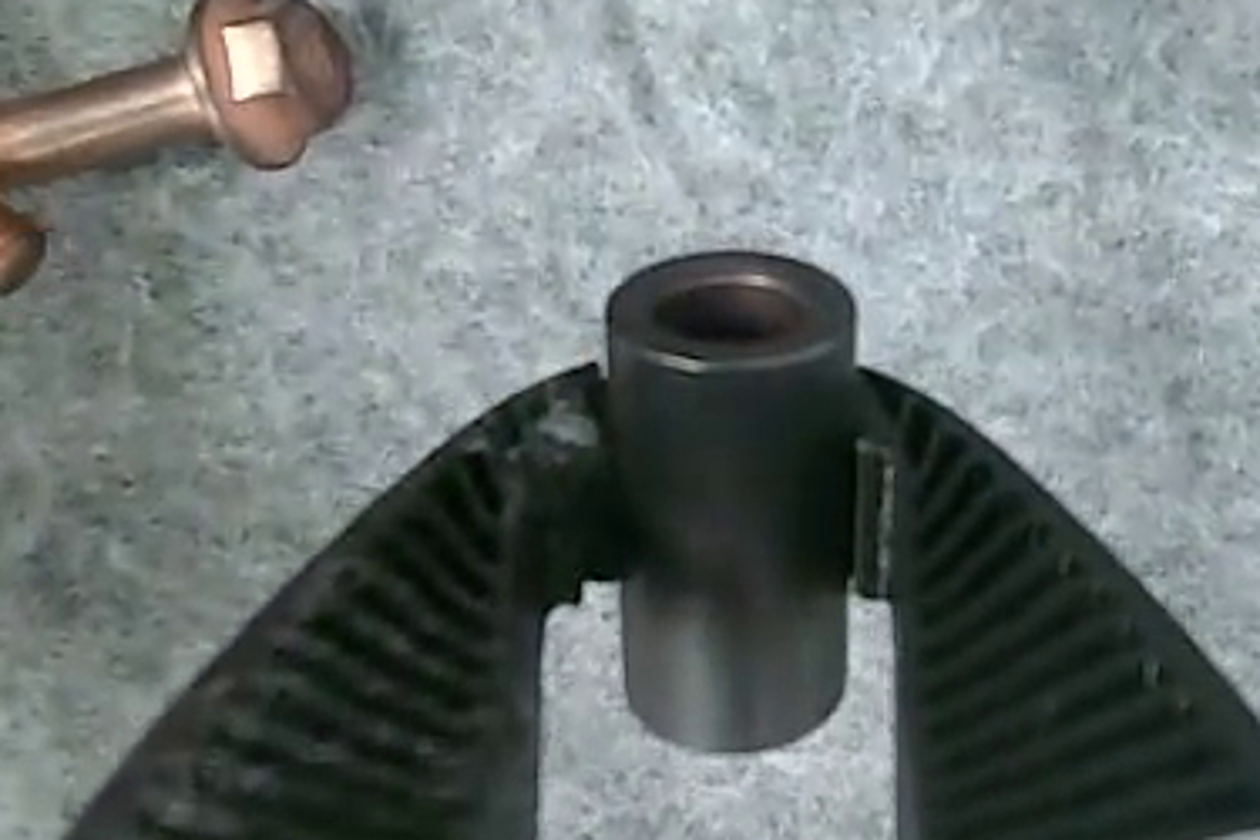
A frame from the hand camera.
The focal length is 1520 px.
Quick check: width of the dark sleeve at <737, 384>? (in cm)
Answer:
2 cm.
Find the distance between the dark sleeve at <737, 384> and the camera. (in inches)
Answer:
5 in.
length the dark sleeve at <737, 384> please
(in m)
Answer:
0.04 m.
